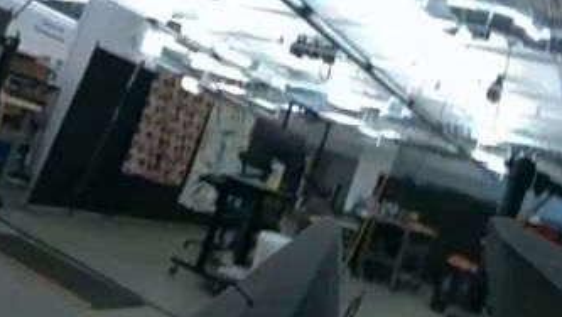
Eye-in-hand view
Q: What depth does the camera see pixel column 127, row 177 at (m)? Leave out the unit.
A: 5.67
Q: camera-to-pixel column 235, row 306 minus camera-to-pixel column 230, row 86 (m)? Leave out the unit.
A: -5.76
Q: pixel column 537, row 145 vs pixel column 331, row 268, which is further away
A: pixel column 537, row 145
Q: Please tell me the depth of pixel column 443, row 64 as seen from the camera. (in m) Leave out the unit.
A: 5.17
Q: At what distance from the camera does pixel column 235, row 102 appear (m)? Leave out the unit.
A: 5.86
